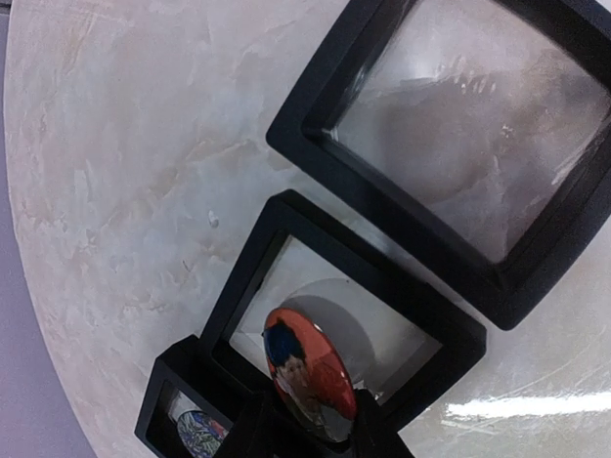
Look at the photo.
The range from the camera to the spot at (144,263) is 0.13 meters.
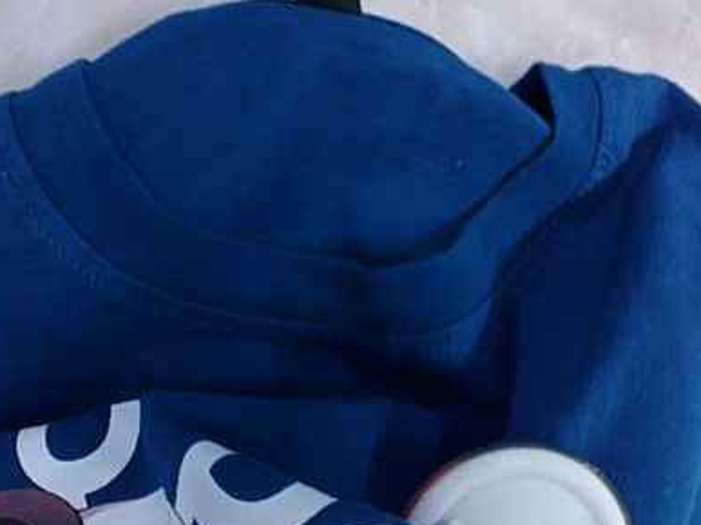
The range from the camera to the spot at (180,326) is 0.12 meters.
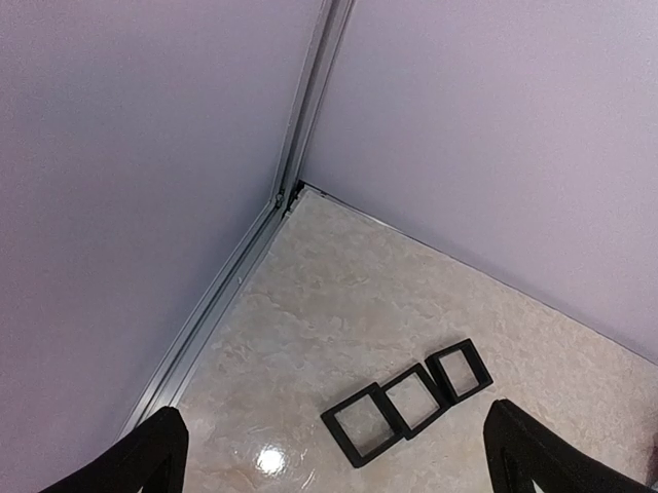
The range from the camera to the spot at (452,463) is 0.34 meters.
